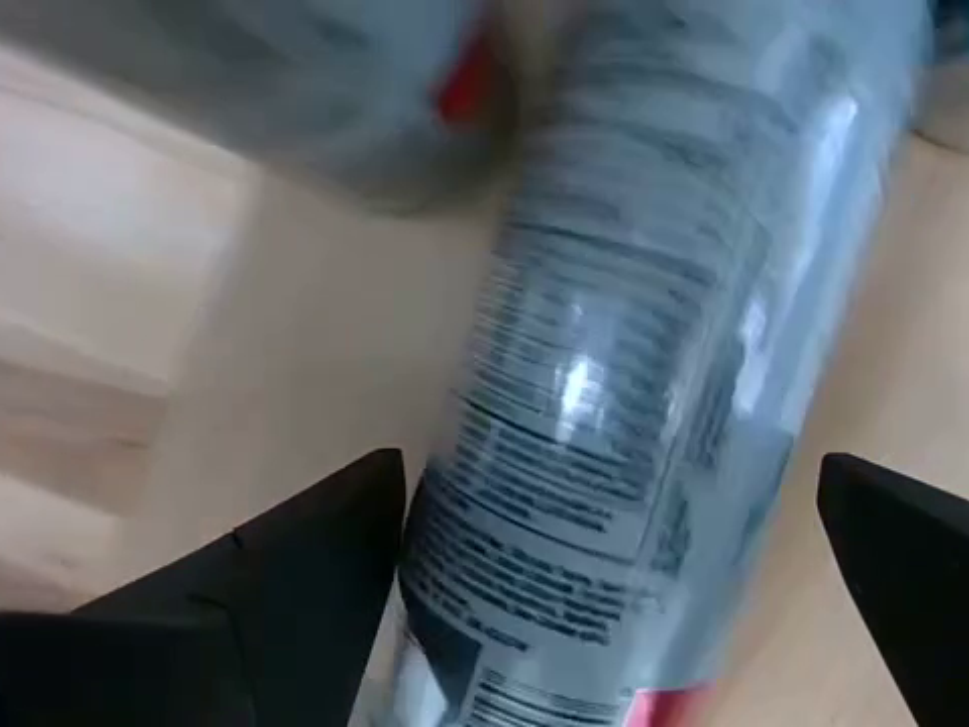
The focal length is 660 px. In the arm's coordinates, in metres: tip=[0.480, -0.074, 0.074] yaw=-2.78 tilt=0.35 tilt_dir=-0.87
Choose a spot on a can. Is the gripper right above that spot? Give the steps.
Can: at (647, 384)
Spot straight below the gripper: (631, 474)
Gap right in the image ≈ 0.002 m
Gap up in the image ≈ 0.016 m
Image right, in the arm's axes = (cos(yaw), sin(yaw)) = (cos(-2.78), sin(-2.78)) = (-0.935, -0.354)
Image up, in the arm's axes = (-sin(yaw), cos(yaw)) = (0.354, -0.935)
Move = gap right * image right + gap up * image up = 0.002 * (-0.935, -0.354) + 0.016 * (0.354, -0.935) = (0.004, -0.016) m
New position = tip + move = (0.480, -0.074) + (0.004, -0.016) = (0.484, -0.090) m
Length of the move = sqrt(0.004^2 + (-0.016)^2) = 0.016 m
Lined up (within 0.02 m)? 0.016 < 0.02, so yes
